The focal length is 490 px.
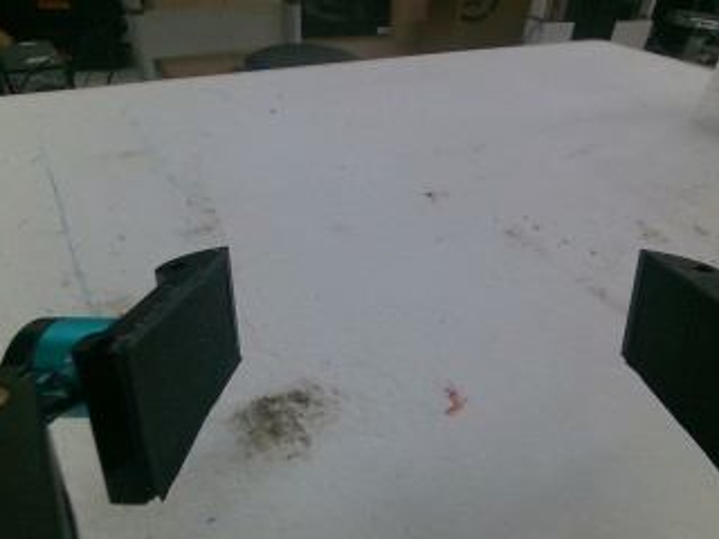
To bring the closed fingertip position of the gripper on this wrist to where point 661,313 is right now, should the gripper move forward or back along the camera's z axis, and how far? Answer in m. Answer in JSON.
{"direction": "back", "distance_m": 0.020}

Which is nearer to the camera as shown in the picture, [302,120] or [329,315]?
[329,315]

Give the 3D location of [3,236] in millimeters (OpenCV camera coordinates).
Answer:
(-153, -14, 218)

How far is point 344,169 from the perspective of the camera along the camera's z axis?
28.8cm

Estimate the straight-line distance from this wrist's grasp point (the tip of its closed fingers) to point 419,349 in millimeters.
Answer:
65

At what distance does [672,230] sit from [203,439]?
0.249 metres

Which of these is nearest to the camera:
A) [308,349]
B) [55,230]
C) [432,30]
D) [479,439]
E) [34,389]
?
[34,389]

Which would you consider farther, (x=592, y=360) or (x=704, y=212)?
(x=704, y=212)

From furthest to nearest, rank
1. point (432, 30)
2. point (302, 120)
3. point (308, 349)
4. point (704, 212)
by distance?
point (432, 30), point (302, 120), point (704, 212), point (308, 349)

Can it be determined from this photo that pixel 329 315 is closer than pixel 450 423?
No

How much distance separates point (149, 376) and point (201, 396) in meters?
0.017

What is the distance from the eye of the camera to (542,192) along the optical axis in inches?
10.97

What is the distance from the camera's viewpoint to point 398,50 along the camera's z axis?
2.369 m

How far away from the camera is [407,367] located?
0.167 m

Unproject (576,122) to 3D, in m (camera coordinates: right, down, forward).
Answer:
(0.174, -0.118, 0.380)

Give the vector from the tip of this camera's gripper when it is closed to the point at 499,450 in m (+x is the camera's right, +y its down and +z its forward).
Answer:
(0.026, 0.046, 0.030)

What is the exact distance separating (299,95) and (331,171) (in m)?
0.139

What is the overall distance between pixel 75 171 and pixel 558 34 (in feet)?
7.398

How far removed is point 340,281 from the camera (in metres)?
0.203

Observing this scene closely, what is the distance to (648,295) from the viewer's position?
0.318 ft

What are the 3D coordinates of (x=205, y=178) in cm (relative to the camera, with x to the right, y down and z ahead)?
(-8.3, -5.0, 27.0)

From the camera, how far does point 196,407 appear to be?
3.32 inches

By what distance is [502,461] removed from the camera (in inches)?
5.48

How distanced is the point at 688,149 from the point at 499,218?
0.210 meters

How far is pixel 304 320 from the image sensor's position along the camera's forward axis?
18.4 cm

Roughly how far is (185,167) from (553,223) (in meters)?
0.205

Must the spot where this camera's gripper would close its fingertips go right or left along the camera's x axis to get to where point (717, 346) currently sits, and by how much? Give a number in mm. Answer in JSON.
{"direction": "right", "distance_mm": 43}
